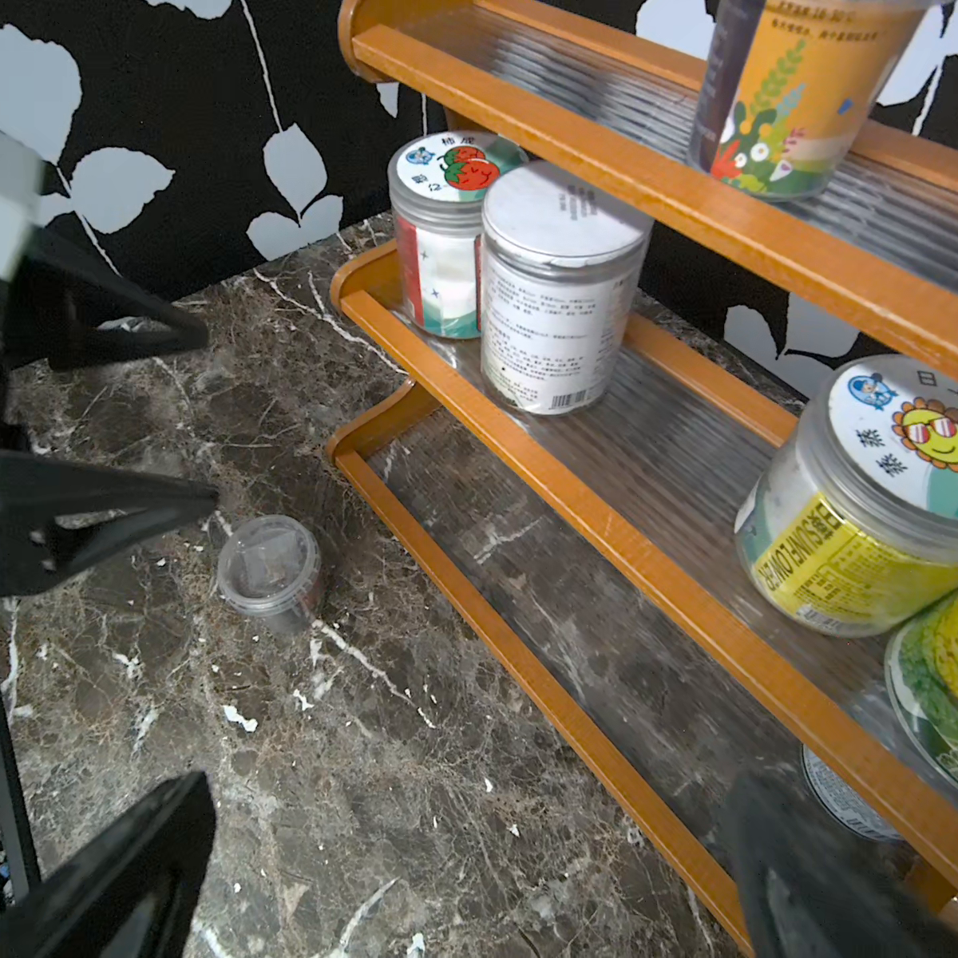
depth to the can @ (567, 241) - 25 cm
the sunflower-lid jar @ (912, 484) relative offset (hand frame) - right by 16 cm; up by 1 cm; forward by 11 cm
left-right and up-down from the tool axis to the can @ (567, 241) - right by 5 cm; up by 7 cm
